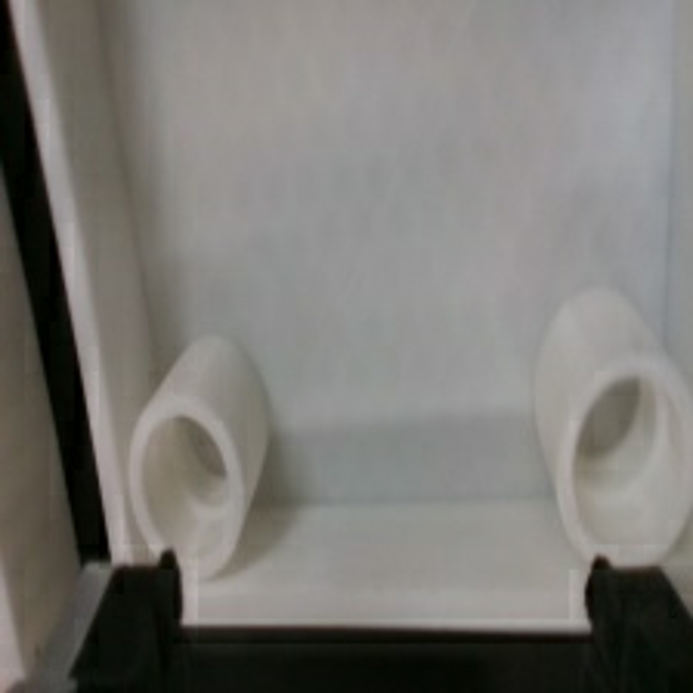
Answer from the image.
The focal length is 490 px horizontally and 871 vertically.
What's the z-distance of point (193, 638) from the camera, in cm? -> About 17.7 centimetres.
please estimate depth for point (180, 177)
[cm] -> Point (180, 177) sits about 14.1 centimetres away.
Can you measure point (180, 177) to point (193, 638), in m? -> Somewhere around 0.094 metres.
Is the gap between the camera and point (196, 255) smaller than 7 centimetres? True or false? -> false
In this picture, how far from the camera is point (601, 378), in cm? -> The depth is 11.2 centimetres.
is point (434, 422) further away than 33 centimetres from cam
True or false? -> false
